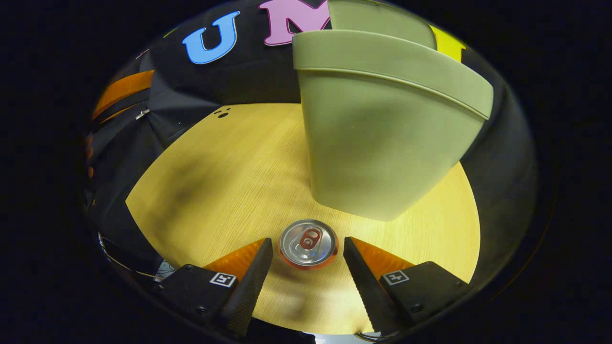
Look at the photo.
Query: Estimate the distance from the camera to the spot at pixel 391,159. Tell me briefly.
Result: Around 0.130 m.
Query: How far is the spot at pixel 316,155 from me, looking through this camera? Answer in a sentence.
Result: Its depth is about 0.178 m.
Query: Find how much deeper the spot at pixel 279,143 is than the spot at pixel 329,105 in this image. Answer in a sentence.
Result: Depth difference is 0.286 m.
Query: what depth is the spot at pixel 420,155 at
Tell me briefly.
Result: Approximately 0.108 m.
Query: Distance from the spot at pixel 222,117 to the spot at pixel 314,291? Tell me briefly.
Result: Approximately 0.750 m.
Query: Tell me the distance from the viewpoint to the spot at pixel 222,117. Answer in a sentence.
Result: I'd estimate 0.574 m.
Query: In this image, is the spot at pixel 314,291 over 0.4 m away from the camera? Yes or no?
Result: no
